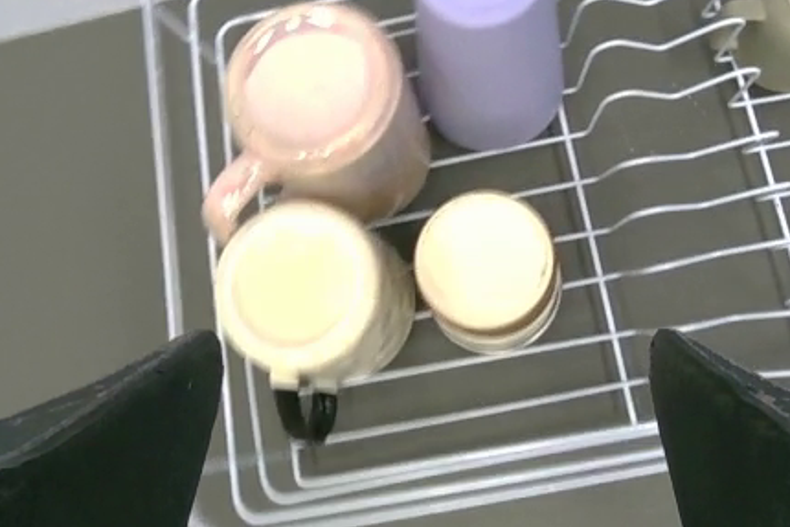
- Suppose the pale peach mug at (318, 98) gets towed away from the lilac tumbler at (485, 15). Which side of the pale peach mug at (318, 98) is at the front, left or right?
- left
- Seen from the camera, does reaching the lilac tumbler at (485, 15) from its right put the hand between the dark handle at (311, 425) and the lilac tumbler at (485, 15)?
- no
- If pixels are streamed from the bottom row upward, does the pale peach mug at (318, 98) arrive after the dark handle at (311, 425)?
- yes
